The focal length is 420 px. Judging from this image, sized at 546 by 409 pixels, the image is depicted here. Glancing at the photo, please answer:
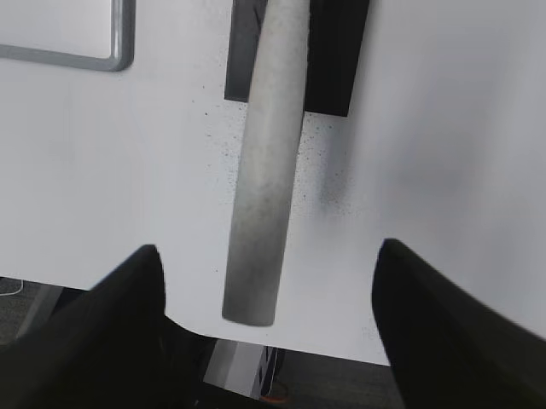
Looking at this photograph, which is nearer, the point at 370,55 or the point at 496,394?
the point at 496,394

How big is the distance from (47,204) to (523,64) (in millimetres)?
327

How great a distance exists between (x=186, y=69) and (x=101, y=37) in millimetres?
54

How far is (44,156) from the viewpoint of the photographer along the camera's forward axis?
29.2cm

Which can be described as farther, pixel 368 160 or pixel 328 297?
pixel 328 297

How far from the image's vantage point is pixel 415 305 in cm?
9.2

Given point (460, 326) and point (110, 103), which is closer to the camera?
point (460, 326)

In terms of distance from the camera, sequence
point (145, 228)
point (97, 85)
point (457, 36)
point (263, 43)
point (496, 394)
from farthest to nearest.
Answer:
point (145, 228), point (97, 85), point (457, 36), point (263, 43), point (496, 394)

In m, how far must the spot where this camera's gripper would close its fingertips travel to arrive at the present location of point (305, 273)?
0.192

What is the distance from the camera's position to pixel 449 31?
0.247m

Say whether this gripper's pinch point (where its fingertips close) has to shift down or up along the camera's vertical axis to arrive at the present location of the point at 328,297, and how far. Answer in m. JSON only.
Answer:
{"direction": "down", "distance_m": 0.056}

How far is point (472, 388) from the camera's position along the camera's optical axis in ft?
0.224

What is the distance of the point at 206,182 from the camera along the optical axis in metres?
0.290

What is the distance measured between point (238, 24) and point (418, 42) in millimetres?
108

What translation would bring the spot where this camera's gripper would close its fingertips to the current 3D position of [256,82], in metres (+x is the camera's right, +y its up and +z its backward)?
(-0.004, 0.058, -0.005)

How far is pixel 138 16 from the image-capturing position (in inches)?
10.13

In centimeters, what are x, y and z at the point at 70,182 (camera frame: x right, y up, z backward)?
(-14.4, 0.4, -29.7)

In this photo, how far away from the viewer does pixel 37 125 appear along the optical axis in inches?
11.21

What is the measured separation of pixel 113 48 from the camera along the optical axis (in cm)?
26.3

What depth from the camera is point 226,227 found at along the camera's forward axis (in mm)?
300

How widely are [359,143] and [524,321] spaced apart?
0.182 metres

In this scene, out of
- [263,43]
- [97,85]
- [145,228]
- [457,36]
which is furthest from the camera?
[145,228]

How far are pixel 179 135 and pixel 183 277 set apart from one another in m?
0.109

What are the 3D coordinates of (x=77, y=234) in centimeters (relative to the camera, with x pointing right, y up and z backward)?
(-14.6, -3.4, -31.1)

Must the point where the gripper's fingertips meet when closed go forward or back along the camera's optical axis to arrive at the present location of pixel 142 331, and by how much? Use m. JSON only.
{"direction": "back", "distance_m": 0.019}

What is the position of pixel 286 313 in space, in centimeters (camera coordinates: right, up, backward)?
(0.9, -9.5, -32.1)
